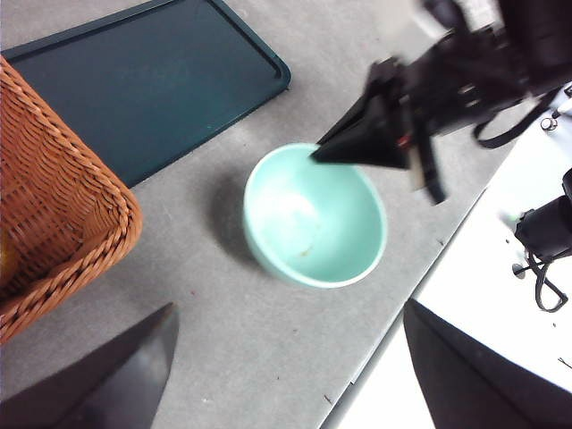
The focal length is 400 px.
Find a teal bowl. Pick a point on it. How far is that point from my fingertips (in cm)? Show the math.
Where the fingertips would meet: pixel (296, 312), depth ≈ 12.3 cm
Teal bowl: pixel (313, 220), depth ≈ 39.4 cm
Forward = object depth - fingertip depth = 39.4 - 12.3 = 27.1 cm
Right of the fingertips ≈ 1.9 cm
Down from the fingertips ≈ -2.5 cm
Distance = √(forward² + right² + down²) = √(27.1² + 1.9² + (-2.5)²) = 27.3 cm
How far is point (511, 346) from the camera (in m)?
0.432
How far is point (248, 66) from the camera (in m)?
0.460
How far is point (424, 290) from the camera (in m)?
0.422
